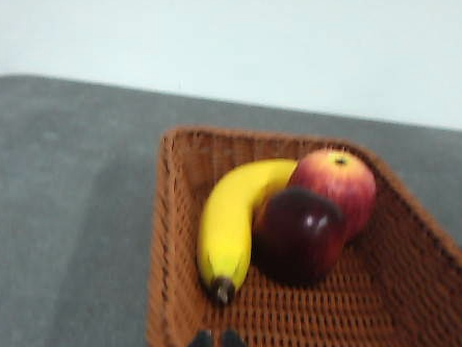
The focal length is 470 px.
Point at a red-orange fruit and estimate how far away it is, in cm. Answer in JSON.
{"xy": [334, 183], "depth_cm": 34.3}
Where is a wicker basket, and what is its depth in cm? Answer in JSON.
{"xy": [188, 324], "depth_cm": 24.7}
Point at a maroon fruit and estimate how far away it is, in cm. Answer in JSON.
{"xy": [298, 234], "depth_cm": 30.6}
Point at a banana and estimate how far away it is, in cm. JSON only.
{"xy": [227, 225], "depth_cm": 31.4}
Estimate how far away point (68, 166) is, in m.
0.466
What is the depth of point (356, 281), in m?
0.345
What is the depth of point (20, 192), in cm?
41.1
